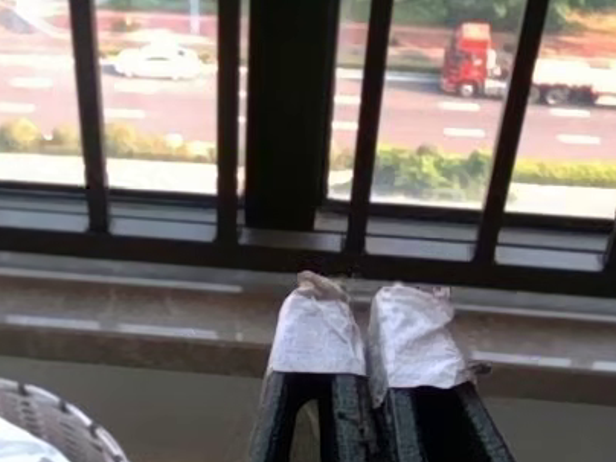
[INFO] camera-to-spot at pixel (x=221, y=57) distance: 90.7 cm
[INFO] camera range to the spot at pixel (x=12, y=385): 78.3 cm
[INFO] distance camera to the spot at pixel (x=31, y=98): 95.8 cm
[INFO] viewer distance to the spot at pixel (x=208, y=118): 98.3 cm
